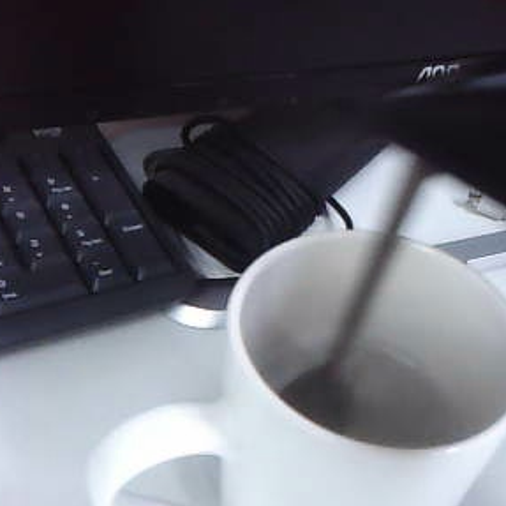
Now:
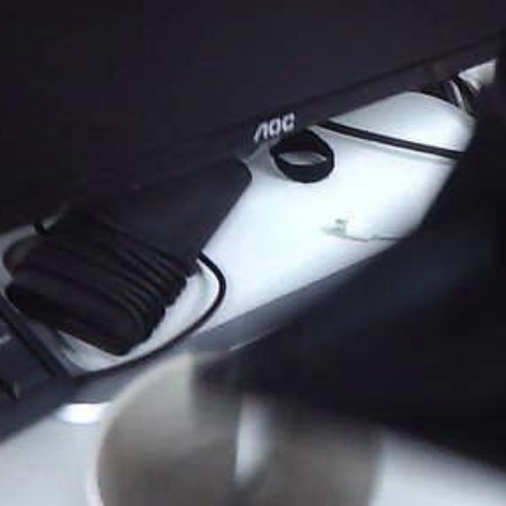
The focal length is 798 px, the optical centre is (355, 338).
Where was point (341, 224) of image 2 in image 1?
[473, 199]
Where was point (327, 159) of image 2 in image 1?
hidden
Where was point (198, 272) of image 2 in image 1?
[326, 215]
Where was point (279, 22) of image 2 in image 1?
out of view
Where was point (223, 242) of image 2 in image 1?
[353, 193]
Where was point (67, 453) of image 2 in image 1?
[177, 348]
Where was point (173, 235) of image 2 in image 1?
[311, 170]
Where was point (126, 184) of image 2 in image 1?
[286, 93]
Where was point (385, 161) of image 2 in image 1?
out of view
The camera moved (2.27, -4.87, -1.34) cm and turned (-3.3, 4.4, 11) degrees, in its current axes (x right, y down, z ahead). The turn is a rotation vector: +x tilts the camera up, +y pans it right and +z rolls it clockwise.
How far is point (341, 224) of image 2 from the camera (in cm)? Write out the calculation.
Match in image 1: (473, 199)
Lens distortion: small
With the camera's turn undone = (473, 199) rotated by (3.3, -4.4, -11) degrees = (379, 138)
Disparity in y = 138 - 224 = -86 px
Pixels from centre = 138 - 338 = -200 px
Depth = (focal length * move down - pixels from centre * move ahead) / disparity = (798 * (-4.87) - (-200) * (-1.34)) / (-86) = (-3886.26 - 268) / (-86) = -4154.26 / (-86) = 48.3 cm
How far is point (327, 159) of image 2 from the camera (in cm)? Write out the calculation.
Match in image 1: hidden, so can't triangulate
Depth ≈ 51.5 cm
